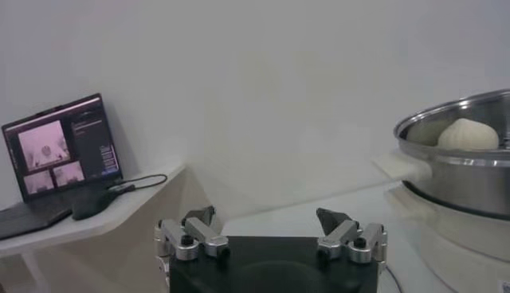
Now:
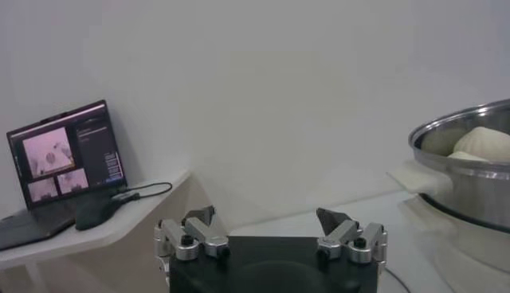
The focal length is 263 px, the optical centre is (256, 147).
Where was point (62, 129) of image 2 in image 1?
[57, 122]
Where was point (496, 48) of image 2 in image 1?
[482, 43]
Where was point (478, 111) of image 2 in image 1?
[460, 104]
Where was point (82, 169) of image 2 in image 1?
[78, 162]
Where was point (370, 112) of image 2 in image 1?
[361, 106]
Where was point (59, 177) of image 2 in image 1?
[55, 169]
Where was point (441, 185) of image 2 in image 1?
[422, 172]
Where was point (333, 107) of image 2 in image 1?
[325, 100]
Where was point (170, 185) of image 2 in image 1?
[165, 177]
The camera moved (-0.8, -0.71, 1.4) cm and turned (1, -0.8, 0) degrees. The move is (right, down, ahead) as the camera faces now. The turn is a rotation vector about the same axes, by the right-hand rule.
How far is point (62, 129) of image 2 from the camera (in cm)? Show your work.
Same point in image 1: (57, 122)
Lens distortion: small
Corrected for the turn = (57, 122) rotated by (-1, 0.8, 0) degrees = (63, 127)
Disparity in y = 127 - 129 = -2 px, too small to triangulate
Depth ≈ 74.5 cm
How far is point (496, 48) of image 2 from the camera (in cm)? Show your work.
Same point in image 1: (482, 43)
Lens distortion: small
Corrected for the turn = (482, 43) rotated by (-1, 0.8, 0) degrees = (487, 47)
Disparity in x = 487 - 496 = -9 px, too small to triangulate
Depth ≈ 58.9 cm
